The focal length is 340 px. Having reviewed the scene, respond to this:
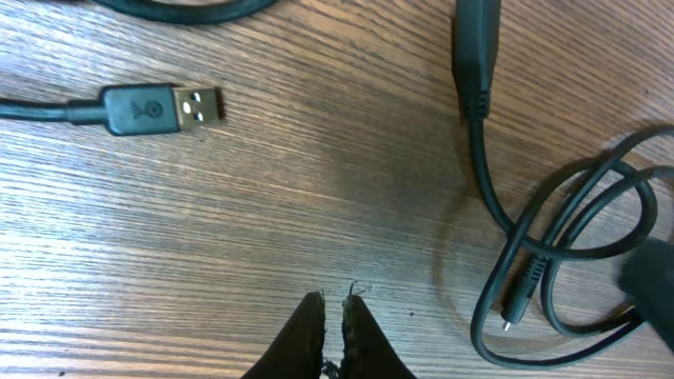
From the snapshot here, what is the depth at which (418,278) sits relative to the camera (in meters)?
0.166

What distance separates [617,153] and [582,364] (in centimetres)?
16.3

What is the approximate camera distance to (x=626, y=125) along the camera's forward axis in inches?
6.61

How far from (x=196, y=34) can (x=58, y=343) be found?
4.91 inches

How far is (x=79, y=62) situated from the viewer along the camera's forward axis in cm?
9.8

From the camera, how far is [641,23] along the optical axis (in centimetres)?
14.8

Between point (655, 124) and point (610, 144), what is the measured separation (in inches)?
1.13

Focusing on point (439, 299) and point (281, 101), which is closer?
point (281, 101)

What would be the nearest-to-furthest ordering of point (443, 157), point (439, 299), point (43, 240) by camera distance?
point (43, 240), point (443, 157), point (439, 299)

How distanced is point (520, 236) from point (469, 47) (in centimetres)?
9.5

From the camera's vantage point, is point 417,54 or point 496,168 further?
point 496,168

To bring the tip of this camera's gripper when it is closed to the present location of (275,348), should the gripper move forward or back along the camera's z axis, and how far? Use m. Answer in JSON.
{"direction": "back", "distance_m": 0.032}

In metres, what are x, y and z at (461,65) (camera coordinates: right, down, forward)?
(0.046, -0.046, 0.126)

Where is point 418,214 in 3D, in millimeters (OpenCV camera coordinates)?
(36, 10, 152)

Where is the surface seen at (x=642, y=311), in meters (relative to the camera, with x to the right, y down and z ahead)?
(0.149, 0.059, 0.165)

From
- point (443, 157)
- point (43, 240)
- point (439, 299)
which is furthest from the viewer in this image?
point (439, 299)

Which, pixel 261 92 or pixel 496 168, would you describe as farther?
pixel 496 168

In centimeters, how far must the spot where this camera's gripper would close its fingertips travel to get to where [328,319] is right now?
6.9

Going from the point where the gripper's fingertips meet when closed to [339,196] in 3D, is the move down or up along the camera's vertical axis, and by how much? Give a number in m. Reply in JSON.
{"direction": "up", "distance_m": 0.031}

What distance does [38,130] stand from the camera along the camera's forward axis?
0.102 meters

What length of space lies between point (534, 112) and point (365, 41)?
0.085m

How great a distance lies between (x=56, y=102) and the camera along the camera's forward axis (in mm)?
100

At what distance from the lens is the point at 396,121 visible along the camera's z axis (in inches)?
5.24

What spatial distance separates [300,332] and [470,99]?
107 millimetres

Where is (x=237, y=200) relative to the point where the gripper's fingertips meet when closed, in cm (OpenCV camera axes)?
(-3.6, -3.0, 3.1)

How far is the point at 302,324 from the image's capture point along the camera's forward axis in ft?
0.239

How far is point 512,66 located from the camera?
139 millimetres
